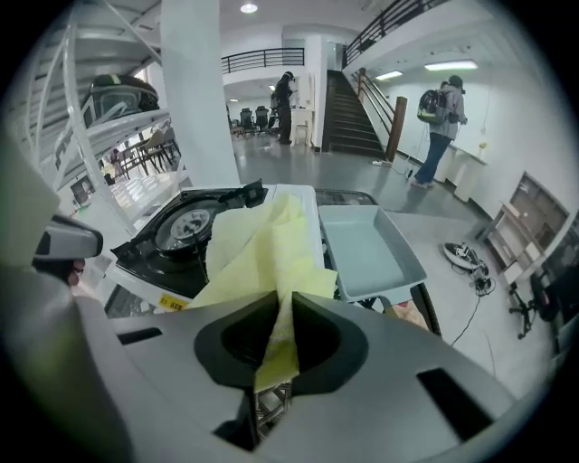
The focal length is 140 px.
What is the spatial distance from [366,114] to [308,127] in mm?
1667

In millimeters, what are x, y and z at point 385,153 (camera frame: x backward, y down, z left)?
(-2200, -1481, -1991)

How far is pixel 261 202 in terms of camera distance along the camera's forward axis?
23.2 centimetres

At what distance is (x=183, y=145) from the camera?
21.91 inches

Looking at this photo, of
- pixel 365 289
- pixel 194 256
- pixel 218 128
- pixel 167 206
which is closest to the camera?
pixel 194 256

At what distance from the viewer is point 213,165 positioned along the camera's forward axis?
70.2cm

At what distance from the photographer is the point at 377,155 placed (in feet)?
7.340

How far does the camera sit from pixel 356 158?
7.084 feet

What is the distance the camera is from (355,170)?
1.840 metres

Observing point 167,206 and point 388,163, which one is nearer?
point 167,206

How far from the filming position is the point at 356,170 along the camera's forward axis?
6.057 feet

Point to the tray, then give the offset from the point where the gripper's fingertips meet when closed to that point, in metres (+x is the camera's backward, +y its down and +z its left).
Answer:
(366,249), offset (-0.139, -0.009, -0.165)

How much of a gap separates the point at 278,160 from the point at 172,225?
2283 mm

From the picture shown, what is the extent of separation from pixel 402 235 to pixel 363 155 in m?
2.786

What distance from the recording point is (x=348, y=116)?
2.464m

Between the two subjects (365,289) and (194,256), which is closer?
(194,256)

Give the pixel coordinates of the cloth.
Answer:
(258, 254)

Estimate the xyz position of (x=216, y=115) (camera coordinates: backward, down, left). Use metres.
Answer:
(-0.577, -0.613, 0.386)

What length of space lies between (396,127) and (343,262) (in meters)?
3.061
